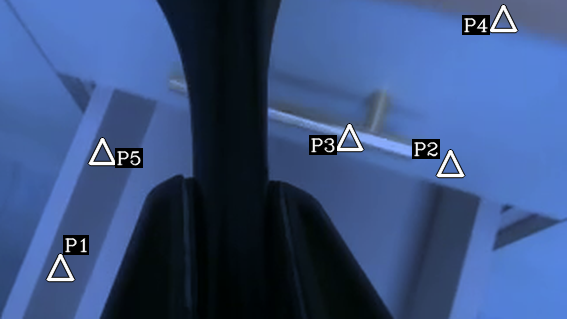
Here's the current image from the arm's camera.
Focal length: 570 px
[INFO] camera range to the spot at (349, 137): 35.6 centimetres
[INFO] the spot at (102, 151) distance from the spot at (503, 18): 37.1 centimetres
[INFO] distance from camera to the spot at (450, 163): 42.7 centimetres
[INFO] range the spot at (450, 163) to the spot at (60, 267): 33.4 centimetres
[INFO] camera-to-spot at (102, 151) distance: 51.5 centimetres
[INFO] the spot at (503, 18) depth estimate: 24.8 centimetres
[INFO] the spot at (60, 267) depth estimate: 48.6 centimetres
